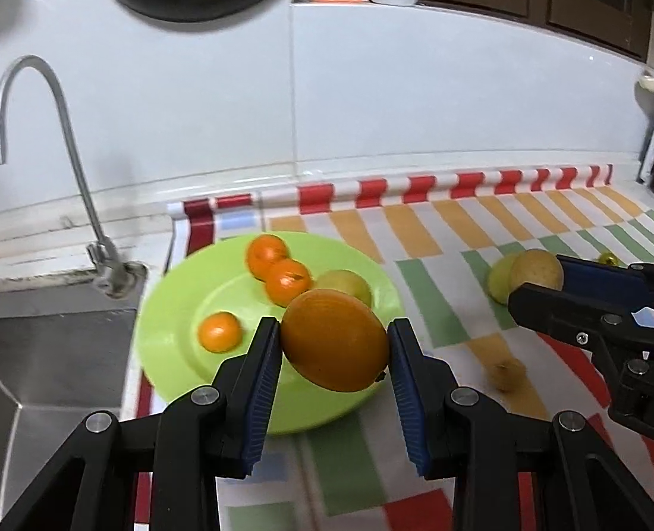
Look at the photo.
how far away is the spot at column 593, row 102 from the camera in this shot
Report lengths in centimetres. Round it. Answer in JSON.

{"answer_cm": 45}

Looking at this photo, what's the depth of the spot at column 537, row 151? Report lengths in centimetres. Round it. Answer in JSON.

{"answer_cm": 48}

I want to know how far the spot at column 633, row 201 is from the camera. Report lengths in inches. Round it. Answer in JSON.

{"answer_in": 18}

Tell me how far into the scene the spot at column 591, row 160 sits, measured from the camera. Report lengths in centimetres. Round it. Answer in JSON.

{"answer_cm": 51}

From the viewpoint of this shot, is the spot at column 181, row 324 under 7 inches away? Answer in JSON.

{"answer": false}

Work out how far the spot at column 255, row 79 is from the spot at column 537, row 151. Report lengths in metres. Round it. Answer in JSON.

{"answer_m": 0.43}

